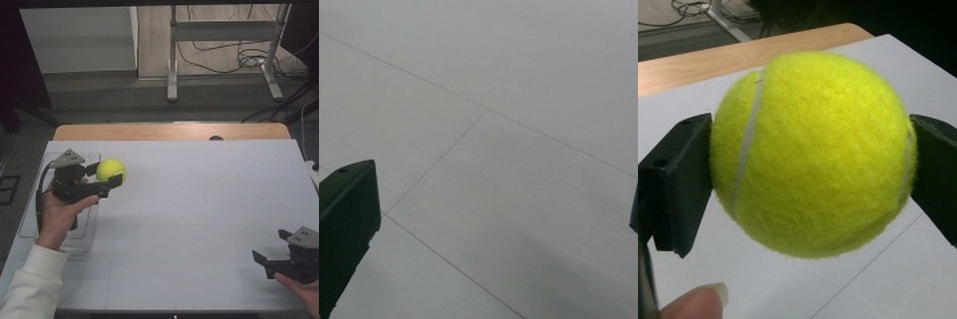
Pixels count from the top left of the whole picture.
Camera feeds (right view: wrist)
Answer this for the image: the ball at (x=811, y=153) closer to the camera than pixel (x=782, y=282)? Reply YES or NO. YES.
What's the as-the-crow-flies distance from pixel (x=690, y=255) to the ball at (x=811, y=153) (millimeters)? Around 196 millimeters.
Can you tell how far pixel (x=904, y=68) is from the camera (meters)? Around 0.540 meters.
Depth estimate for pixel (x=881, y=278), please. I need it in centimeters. Around 25.6 centimeters.
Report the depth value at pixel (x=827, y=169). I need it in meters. Around 0.074 meters.
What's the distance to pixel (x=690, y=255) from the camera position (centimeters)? Around 22.9 centimeters.
